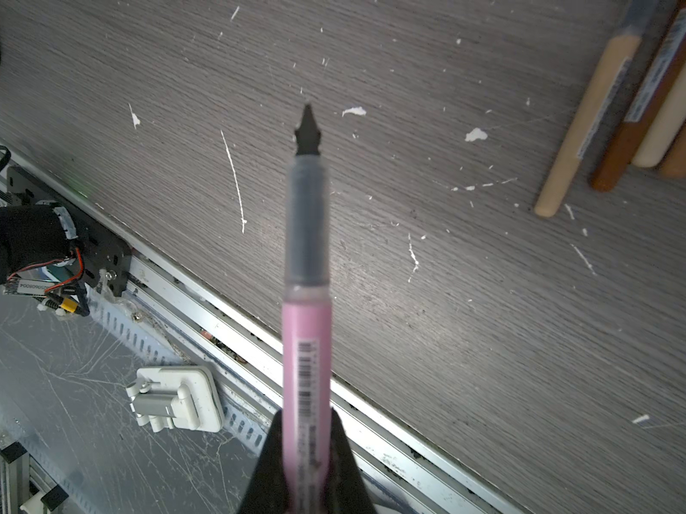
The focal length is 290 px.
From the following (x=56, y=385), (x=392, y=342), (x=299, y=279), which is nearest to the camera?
(x=299, y=279)

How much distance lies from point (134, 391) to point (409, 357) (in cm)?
29.0

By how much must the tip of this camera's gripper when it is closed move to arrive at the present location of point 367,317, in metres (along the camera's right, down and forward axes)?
(0.030, -0.008, 0.133)

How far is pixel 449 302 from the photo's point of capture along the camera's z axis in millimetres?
208

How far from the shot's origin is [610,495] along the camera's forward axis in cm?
20.8

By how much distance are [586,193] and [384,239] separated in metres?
0.110

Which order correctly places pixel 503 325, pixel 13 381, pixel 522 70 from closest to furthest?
pixel 522 70, pixel 503 325, pixel 13 381

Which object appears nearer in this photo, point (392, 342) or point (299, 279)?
point (299, 279)

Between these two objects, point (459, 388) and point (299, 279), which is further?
point (459, 388)

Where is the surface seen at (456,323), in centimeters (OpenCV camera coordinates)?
(7.6, 4.3, 20.9)

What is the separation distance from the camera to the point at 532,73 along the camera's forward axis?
171mm

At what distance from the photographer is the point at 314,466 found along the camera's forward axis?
0.064 meters

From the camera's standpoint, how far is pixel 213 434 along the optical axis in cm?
29.8

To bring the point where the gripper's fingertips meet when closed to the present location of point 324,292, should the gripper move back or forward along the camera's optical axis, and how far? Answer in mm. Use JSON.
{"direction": "back", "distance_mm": 29}

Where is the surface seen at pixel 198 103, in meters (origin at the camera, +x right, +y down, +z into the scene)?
(-0.120, -0.118, 0.224)

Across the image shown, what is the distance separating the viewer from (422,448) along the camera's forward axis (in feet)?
0.773

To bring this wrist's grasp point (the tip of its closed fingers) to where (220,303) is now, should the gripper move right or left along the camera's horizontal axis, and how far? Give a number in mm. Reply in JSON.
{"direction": "left", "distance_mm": 104}

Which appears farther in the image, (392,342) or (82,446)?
(82,446)

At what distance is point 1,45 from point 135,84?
0.665 ft

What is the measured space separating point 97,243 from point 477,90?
1.184 ft

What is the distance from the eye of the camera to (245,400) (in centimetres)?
27.7

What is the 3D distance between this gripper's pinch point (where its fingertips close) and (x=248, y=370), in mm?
203

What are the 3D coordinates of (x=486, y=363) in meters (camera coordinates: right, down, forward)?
(0.096, 0.068, 0.210)

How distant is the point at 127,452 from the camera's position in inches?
14.01

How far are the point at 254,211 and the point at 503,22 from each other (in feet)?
0.624

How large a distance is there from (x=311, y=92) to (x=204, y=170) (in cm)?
11.1

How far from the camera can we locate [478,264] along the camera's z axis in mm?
198
